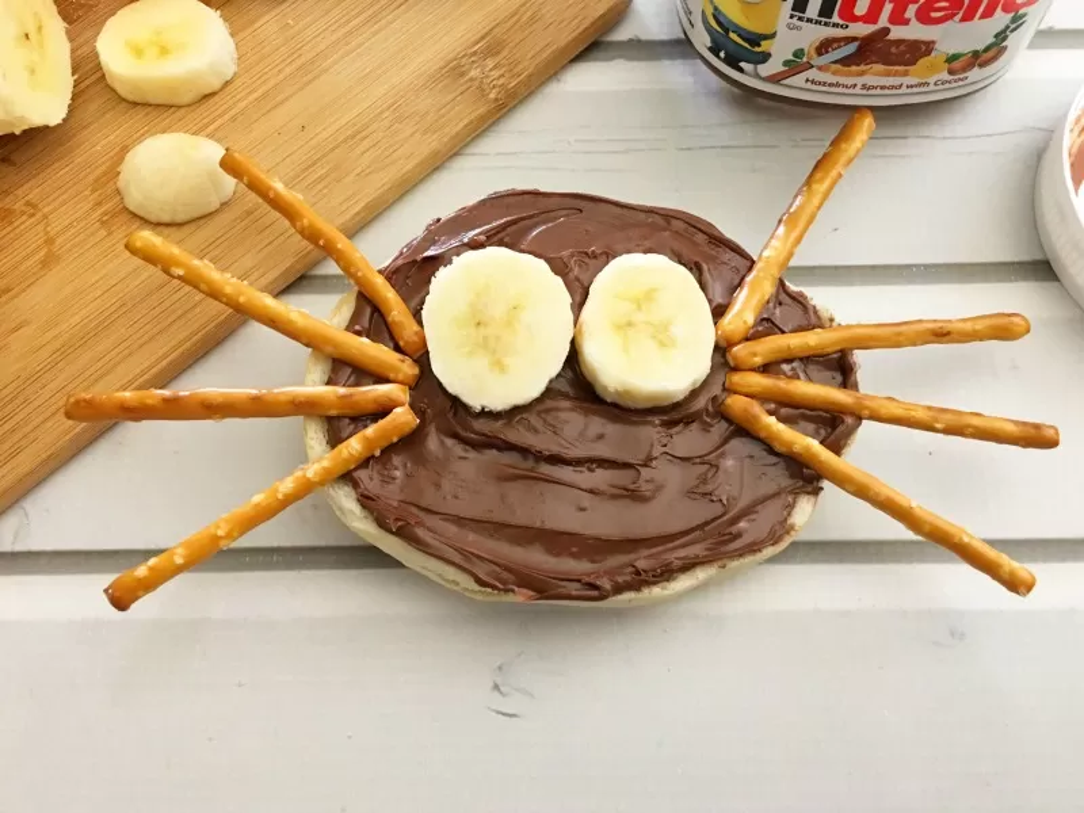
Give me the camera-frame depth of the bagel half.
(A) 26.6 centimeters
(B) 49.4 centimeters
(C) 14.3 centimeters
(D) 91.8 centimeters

(A)

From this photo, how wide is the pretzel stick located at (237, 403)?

0.5 centimeters

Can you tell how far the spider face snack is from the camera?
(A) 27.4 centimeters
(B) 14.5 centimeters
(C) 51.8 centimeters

(A)

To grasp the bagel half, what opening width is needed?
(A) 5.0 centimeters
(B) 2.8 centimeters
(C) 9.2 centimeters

(C)

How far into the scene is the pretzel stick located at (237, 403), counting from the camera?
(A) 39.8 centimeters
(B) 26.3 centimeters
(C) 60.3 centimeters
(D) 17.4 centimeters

(B)

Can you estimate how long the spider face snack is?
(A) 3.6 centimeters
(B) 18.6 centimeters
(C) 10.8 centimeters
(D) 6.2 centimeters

(B)

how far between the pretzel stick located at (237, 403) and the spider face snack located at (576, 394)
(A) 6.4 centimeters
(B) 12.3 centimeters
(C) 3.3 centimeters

(A)

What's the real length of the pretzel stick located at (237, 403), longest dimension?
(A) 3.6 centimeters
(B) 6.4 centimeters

(B)

